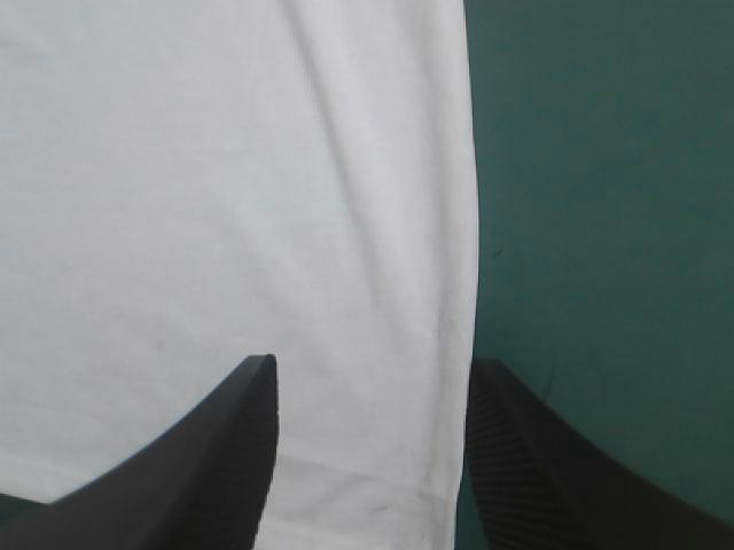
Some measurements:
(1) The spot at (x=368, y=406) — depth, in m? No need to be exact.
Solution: Its depth is about 0.31 m.
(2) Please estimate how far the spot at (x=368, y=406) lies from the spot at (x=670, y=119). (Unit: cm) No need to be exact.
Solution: About 22 cm, straight-line.
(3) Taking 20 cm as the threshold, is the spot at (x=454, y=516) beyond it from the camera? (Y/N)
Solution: Y
